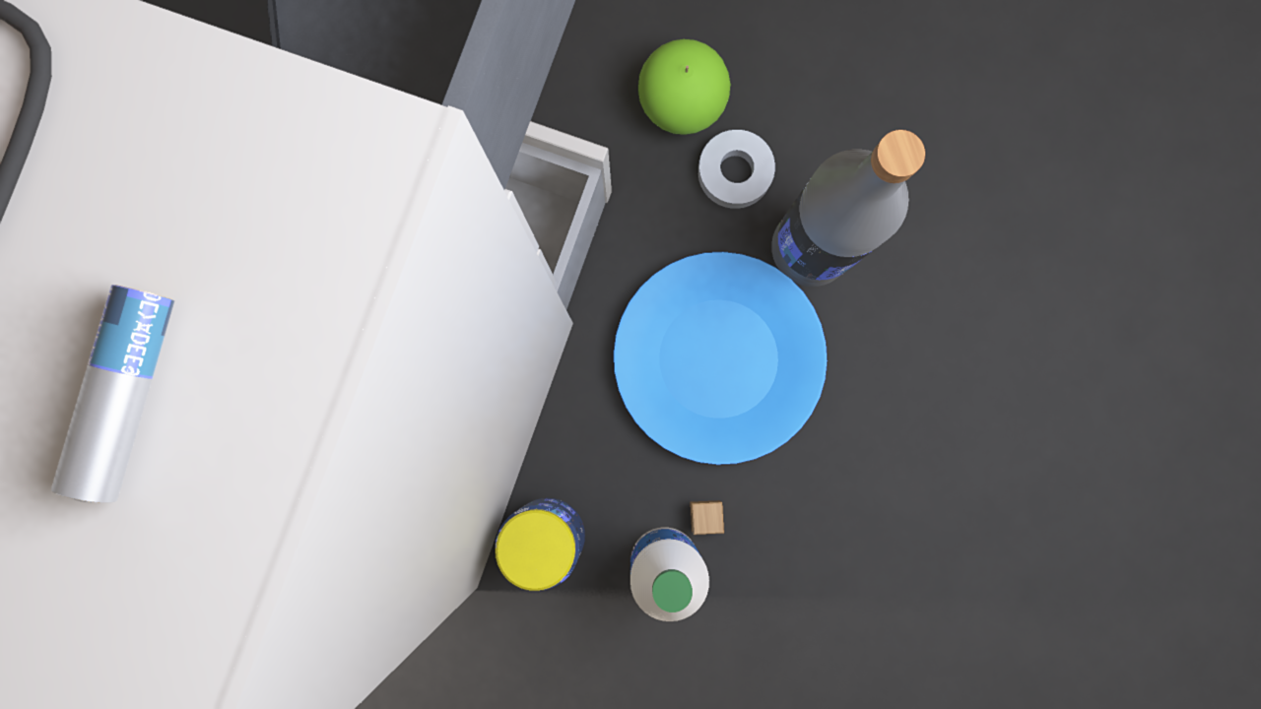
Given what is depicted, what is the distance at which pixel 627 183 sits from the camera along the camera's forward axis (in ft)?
2.981

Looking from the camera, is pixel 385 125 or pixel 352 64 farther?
pixel 352 64

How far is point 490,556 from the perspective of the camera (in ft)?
2.883

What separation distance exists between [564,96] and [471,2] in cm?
46.0

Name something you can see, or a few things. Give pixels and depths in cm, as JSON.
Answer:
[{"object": "cube", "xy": [706, 517], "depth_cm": 85.4}]

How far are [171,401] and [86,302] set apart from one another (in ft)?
0.141

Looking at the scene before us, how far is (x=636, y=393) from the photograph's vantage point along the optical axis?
0.875 meters

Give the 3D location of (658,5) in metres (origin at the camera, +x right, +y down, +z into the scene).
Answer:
(0.027, -0.339, 0.923)

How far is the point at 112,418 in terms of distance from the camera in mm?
287

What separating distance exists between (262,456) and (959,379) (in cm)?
72.7

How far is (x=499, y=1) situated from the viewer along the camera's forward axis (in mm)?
349

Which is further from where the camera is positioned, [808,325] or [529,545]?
[808,325]

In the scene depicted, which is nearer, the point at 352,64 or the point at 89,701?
the point at 89,701

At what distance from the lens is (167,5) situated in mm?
454

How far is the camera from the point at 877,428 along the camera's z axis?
0.888 metres

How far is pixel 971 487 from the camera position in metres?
0.884

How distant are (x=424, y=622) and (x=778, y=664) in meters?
0.381

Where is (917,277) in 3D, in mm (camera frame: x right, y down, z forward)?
(271, -73, 900)
